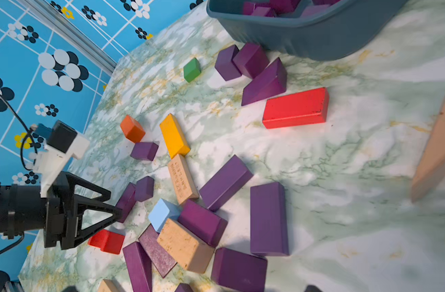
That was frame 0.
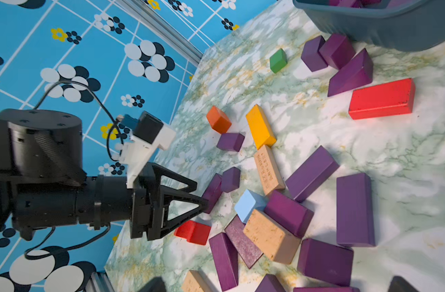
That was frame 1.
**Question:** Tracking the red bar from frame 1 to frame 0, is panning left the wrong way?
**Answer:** no

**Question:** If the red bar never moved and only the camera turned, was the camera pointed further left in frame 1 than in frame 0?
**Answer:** yes

